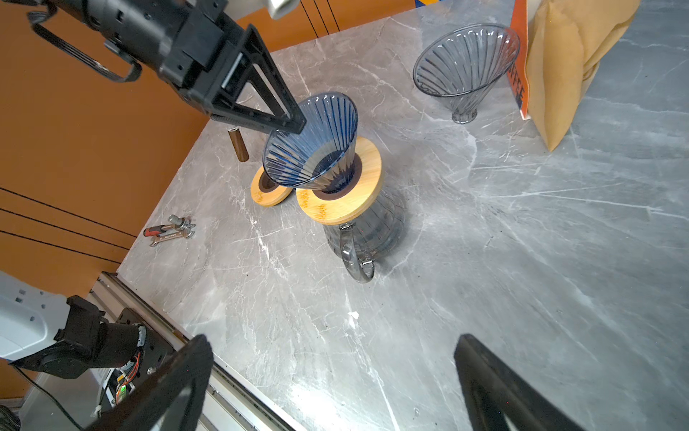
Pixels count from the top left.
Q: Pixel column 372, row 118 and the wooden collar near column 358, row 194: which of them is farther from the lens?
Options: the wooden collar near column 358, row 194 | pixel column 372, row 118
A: pixel column 372, row 118
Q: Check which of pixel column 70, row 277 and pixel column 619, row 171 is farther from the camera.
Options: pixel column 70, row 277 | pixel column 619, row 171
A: pixel column 70, row 277
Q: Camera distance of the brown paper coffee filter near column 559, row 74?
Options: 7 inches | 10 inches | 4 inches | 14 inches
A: 10 inches
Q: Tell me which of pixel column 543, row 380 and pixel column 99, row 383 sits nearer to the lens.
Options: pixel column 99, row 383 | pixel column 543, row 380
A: pixel column 543, row 380
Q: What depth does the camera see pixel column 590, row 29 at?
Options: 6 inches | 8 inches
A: 8 inches
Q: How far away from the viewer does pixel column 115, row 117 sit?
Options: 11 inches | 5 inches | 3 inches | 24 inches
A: 24 inches
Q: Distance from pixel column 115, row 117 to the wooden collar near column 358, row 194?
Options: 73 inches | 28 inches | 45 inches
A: 28 inches
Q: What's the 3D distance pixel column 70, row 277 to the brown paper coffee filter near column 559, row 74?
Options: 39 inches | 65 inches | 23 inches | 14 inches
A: 39 inches
